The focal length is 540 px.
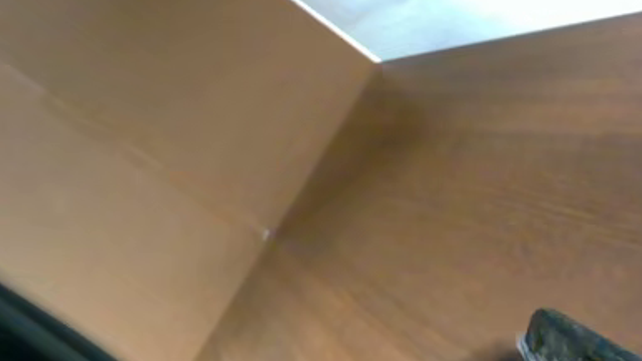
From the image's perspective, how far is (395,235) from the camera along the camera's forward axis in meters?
0.726

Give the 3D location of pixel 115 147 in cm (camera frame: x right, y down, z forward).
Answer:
(-37.5, -6.0, 95.5)

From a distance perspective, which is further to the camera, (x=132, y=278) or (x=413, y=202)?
(x=132, y=278)

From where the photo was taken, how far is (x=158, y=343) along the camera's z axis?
1.021m

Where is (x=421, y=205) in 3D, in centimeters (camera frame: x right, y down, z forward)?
(12.7, 3.1, 71.1)

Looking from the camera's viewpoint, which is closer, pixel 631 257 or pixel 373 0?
pixel 631 257

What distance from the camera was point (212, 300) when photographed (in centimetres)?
104.8

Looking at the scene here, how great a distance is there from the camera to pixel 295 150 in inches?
42.43

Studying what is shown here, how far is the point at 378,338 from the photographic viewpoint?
63.5cm

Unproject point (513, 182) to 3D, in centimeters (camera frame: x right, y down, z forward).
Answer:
(20.2, 0.1, 59.4)

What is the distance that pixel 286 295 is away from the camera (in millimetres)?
886

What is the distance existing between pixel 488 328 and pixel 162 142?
679 millimetres

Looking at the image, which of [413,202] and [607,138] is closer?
[607,138]

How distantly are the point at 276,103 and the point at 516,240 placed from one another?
614mm

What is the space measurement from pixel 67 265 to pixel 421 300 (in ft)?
2.161

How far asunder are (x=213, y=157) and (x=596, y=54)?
0.661m

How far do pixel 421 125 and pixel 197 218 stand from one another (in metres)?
0.459

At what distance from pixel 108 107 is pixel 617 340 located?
32.86 inches

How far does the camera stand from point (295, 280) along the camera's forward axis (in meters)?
0.888

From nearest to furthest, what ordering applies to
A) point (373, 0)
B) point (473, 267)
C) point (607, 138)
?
point (607, 138)
point (473, 267)
point (373, 0)

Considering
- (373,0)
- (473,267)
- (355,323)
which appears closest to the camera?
(473,267)

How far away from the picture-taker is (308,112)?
3.544 feet

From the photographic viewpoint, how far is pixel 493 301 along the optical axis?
0.529 m
